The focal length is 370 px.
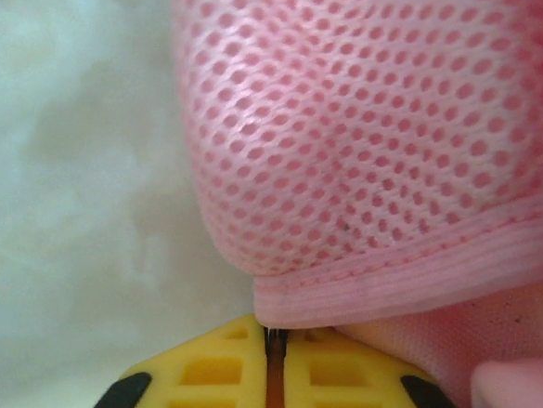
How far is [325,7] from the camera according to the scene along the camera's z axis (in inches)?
2.63

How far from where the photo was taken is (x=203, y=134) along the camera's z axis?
67mm

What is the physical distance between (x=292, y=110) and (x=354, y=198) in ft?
0.065

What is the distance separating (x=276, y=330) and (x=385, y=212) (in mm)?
36

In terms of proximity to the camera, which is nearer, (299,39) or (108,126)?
(299,39)

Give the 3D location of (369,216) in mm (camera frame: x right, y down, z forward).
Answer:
(18, 2, 68)

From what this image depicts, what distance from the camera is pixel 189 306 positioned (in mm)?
103

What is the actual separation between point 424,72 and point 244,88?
0.102ft

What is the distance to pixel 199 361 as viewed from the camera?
7.0 cm

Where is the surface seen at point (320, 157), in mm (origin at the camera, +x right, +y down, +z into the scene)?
(9, -9, 67)

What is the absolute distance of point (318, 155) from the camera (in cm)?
6.7

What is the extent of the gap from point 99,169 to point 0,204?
0.087 feet

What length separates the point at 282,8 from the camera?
6.7cm

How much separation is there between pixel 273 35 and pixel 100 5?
64mm

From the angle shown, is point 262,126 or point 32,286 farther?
point 32,286

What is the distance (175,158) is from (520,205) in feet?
0.268

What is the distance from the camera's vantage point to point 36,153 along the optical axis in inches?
3.82

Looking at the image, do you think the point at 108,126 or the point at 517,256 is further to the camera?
the point at 108,126

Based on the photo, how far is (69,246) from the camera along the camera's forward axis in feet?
0.321

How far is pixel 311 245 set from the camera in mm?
69

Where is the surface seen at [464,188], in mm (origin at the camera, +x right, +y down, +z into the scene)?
(32, -3, 60)
